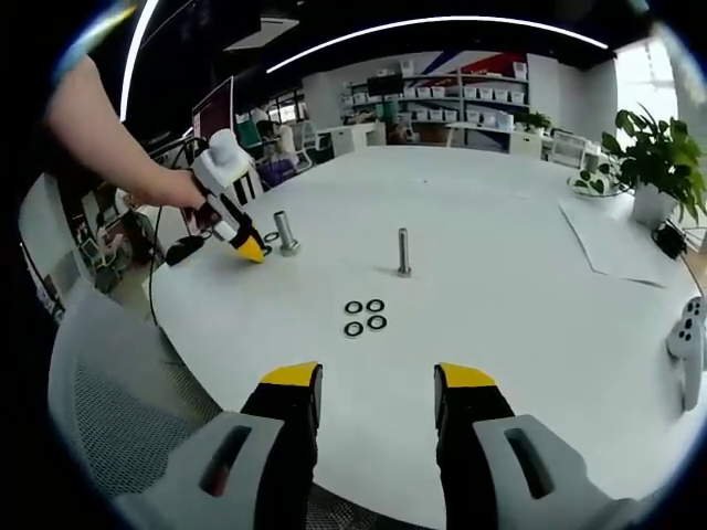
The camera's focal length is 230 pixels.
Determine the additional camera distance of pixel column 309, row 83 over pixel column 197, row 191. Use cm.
about 425 centimeters
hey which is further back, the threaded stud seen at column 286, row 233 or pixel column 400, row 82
pixel column 400, row 82
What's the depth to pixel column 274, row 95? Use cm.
about 459 centimeters
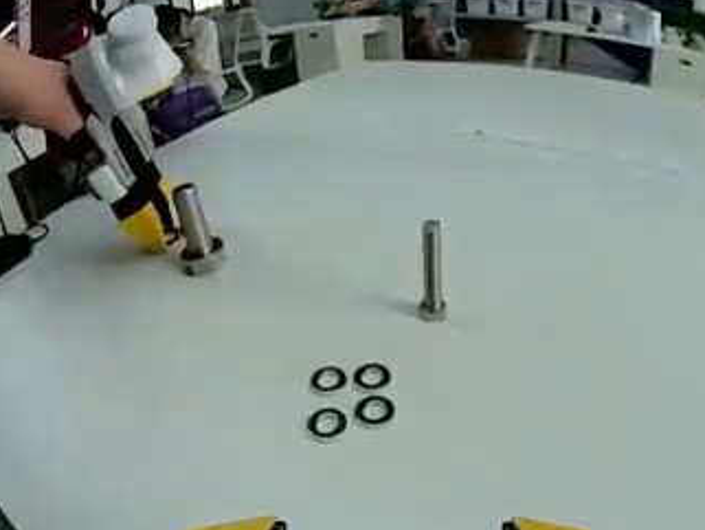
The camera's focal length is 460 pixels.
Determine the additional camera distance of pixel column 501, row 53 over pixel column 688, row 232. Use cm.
about 431 centimeters
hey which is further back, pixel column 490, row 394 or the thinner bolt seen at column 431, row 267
the thinner bolt seen at column 431, row 267
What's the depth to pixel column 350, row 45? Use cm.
about 341 centimeters
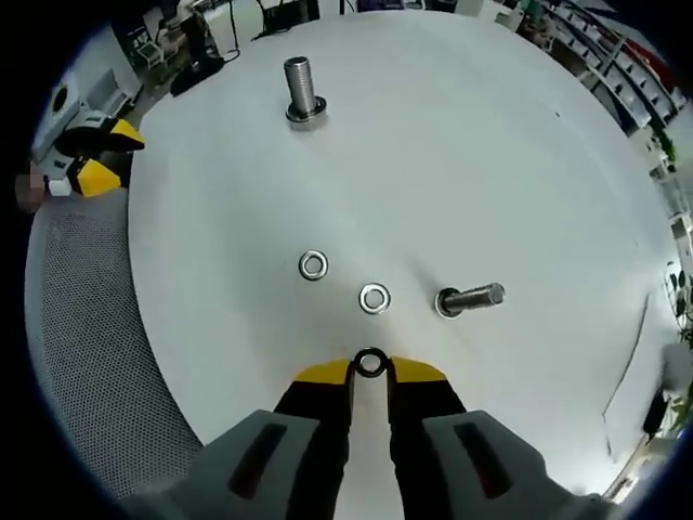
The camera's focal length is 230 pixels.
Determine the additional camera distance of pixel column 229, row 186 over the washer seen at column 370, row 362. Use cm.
about 4 centimeters
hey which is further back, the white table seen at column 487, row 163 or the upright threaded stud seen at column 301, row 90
the white table
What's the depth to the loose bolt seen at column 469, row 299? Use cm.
about 10 centimeters
